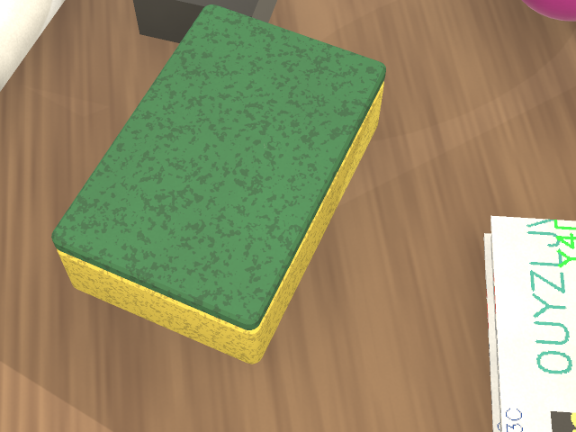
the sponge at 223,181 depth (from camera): 27.4 cm
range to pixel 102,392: 27.4 cm
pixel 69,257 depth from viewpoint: 26.9 cm
